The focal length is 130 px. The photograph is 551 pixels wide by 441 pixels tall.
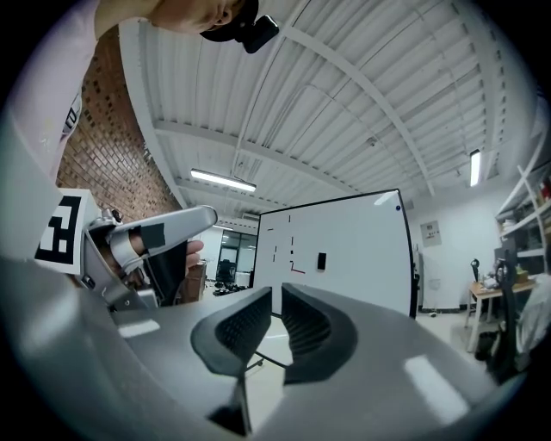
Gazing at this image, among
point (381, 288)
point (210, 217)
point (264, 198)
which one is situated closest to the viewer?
point (210, 217)

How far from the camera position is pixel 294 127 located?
5.156 ft

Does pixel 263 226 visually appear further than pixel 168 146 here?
No

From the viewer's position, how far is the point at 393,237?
0.62 m

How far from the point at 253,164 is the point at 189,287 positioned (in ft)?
8.09

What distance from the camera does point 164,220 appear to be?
9.1 centimetres

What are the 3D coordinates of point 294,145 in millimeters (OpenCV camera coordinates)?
(286, -1166, 1876)

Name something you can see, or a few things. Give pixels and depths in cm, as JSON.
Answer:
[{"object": "board", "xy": [362, 250], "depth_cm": 71.6}, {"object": "small dark block", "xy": [321, 261], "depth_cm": 84.9}]

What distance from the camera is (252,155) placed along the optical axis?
1874mm

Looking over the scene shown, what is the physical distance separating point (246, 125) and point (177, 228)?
2017mm

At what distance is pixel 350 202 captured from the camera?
0.85 meters

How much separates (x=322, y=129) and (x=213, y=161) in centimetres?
198.3

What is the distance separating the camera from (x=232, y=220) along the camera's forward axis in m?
3.93

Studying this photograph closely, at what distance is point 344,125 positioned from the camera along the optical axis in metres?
1.41

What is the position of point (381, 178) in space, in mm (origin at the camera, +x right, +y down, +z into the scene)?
(2247, -884, 2269)

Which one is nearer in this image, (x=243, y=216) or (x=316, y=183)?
(x=316, y=183)

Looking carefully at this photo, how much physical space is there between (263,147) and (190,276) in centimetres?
243.4

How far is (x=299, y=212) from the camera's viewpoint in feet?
3.53
